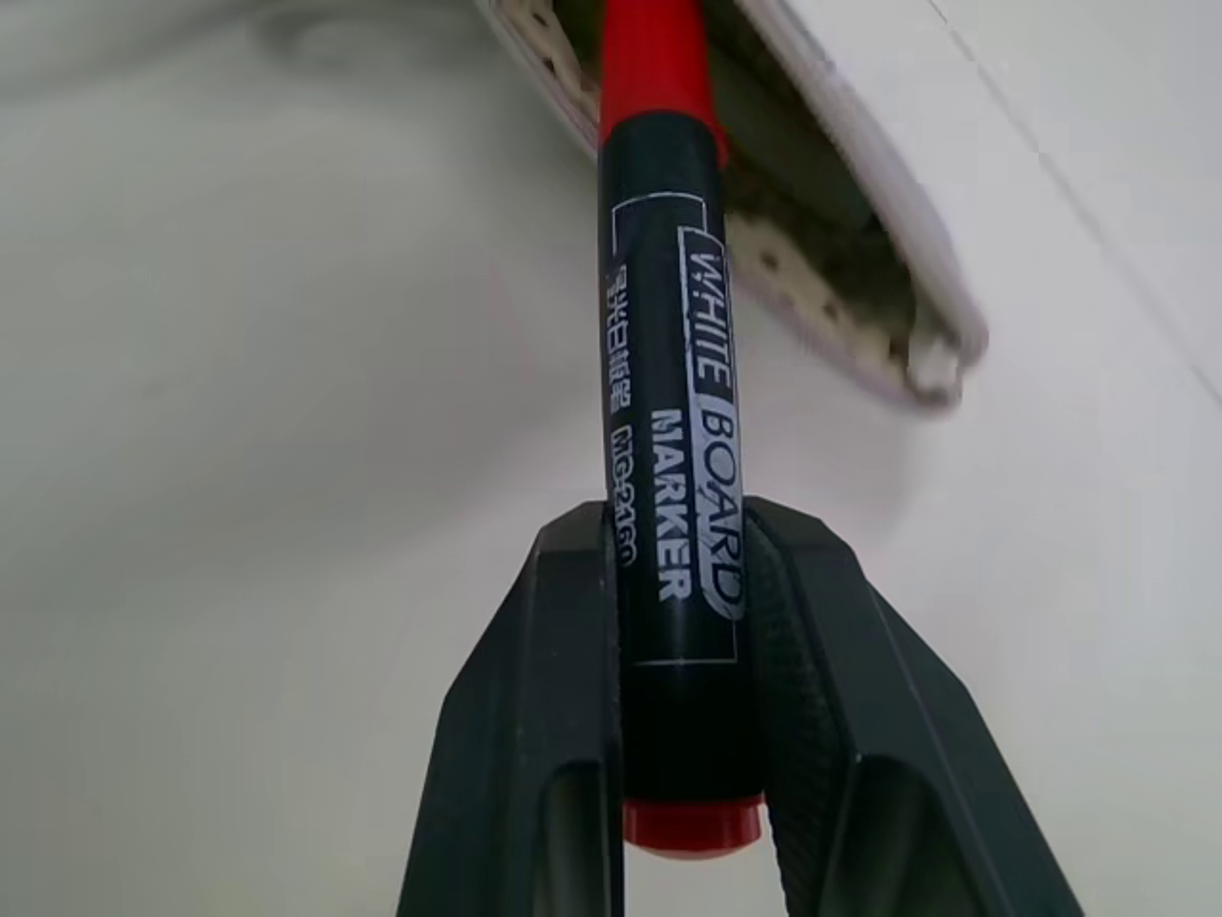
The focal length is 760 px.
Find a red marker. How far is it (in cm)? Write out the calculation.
Pixel: (657, 384)
Edge pixels: (603, 430), (737, 424)
Apparent size = √((737 − 603)² + (430 − 424)²) = 134 px
Physical size ≈ 1.6 cm
Distance from the camera = focal length × physical size / apparent size = 760 × 1.6 / 134 = 9.1 cm
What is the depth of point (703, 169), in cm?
10.3
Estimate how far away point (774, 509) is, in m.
0.09
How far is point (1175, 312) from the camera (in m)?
0.28
